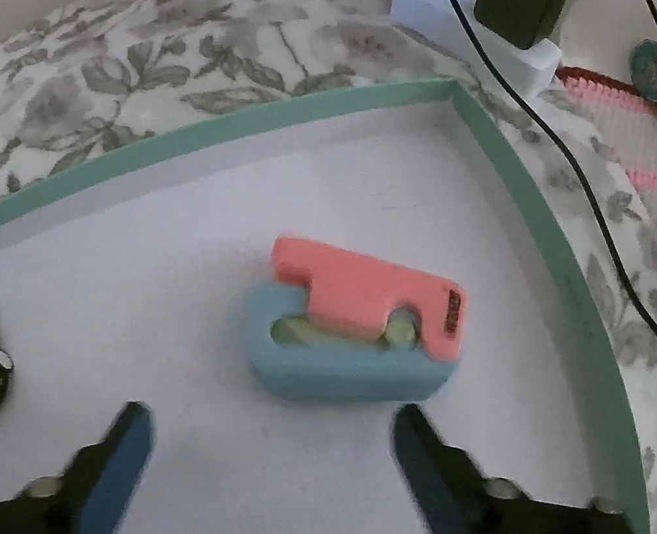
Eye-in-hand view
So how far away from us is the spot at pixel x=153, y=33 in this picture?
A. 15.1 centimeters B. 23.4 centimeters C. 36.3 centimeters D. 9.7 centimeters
B
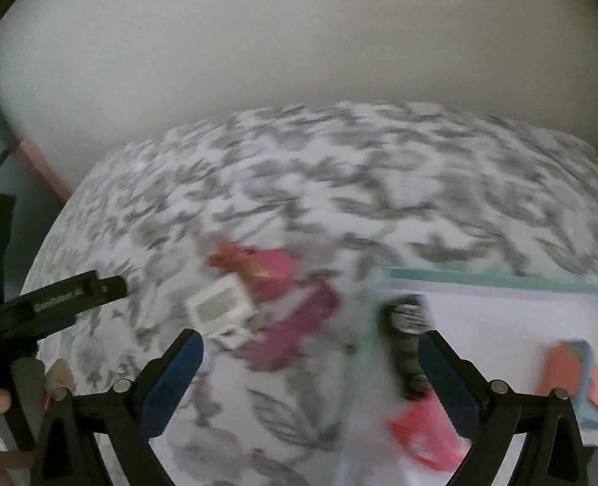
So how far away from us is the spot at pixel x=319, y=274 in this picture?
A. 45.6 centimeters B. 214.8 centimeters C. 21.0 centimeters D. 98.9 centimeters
C
